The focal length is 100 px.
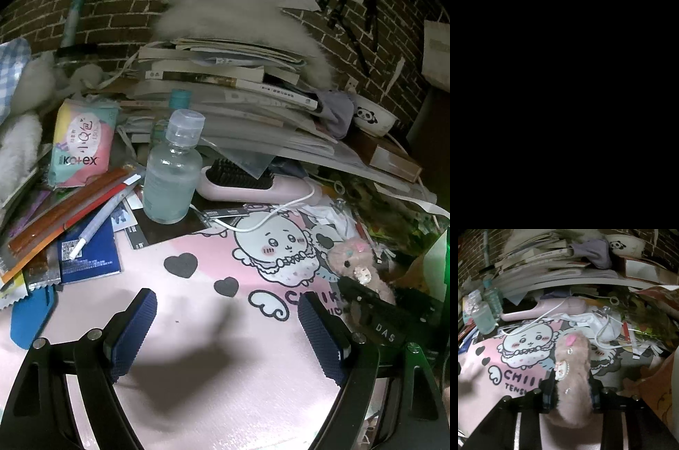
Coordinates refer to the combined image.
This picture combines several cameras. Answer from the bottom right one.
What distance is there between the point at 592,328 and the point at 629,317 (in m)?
0.101

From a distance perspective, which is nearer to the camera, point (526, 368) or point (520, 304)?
point (526, 368)

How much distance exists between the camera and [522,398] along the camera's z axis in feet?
0.219

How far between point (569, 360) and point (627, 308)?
0.215 meters

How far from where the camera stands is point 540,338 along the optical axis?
177 mm

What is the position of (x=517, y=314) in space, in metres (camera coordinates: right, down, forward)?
(-0.108, -0.054, 0.199)

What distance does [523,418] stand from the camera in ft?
0.152

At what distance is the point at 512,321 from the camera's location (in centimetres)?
21.2

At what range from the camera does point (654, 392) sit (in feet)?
0.245

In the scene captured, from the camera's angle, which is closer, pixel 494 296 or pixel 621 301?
pixel 494 296

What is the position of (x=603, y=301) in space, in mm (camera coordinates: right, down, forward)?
(85, -94, 235)

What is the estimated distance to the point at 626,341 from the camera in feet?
0.537

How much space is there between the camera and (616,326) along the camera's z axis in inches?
7.40

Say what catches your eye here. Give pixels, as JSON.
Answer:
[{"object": "clear bottle", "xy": [484, 317]}]

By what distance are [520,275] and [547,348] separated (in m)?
0.204

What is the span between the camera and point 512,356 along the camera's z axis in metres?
0.151

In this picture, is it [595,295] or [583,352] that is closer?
[583,352]

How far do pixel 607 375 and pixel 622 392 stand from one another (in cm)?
3.2
